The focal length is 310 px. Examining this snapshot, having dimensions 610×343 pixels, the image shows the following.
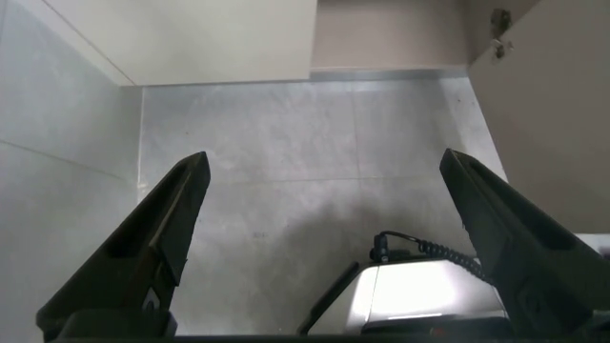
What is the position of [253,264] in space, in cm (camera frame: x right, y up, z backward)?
(-12.5, -21.2, -74.8)

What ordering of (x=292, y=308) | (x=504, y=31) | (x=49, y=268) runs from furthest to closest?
1. (x=292, y=308)
2. (x=504, y=31)
3. (x=49, y=268)

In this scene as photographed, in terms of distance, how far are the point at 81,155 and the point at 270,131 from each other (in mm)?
406

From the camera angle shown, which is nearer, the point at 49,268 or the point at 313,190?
the point at 49,268

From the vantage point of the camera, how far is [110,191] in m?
0.664

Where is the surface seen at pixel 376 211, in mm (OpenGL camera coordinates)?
(177, -87, -778)

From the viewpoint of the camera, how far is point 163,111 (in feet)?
2.605

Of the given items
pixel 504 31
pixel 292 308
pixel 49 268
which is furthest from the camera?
pixel 292 308

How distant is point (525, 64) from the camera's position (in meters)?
0.562

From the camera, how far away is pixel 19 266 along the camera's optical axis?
440mm

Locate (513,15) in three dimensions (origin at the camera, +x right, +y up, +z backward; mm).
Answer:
(392, 303, -579)

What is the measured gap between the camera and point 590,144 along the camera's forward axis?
47.6 centimetres

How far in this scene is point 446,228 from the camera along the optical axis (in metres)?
0.779

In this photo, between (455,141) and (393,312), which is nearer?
(393,312)

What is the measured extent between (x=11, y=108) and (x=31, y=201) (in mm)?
138

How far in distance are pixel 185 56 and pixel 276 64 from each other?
0.577 ft

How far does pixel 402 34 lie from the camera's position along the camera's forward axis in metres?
0.725

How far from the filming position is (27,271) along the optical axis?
0.452m

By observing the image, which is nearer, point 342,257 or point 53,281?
point 53,281

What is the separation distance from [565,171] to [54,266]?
34.32 inches

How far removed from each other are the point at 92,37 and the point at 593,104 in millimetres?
800

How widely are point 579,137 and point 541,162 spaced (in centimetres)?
8.9

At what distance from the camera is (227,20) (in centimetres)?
49.3
